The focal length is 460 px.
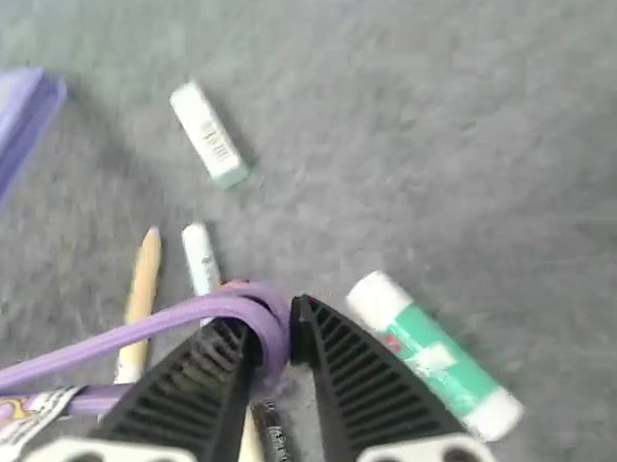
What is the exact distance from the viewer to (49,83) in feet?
1.005

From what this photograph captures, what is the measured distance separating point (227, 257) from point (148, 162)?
7.9 cm

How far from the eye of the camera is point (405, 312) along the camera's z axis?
0.198 m

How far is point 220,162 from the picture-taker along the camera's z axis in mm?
251

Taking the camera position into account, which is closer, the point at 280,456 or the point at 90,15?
the point at 280,456

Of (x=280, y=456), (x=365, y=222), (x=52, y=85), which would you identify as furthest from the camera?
(x=52, y=85)

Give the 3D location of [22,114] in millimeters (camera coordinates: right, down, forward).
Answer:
(-178, -73, 294)

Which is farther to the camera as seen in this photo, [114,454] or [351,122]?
[351,122]

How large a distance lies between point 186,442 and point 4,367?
0.216 m

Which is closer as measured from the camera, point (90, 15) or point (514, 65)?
point (514, 65)

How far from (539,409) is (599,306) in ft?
0.172

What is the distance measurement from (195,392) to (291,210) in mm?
157

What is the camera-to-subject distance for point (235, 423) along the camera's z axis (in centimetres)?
9.5

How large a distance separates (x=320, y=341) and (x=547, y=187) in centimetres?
16.5

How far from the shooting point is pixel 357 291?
0.206 meters

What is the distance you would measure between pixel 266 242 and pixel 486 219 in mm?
111

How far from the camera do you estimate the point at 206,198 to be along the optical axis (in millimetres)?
255

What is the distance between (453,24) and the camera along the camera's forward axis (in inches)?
10.22

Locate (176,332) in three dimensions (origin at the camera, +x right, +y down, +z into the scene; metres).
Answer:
(-0.066, 0.051, 0.234)

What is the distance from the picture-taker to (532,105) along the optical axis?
0.235 metres

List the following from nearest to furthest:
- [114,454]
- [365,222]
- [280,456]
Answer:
[114,454] < [280,456] < [365,222]

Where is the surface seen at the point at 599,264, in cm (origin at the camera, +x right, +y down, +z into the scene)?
(13.1, 1.5, 20.5)

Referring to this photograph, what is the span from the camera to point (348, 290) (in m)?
0.223
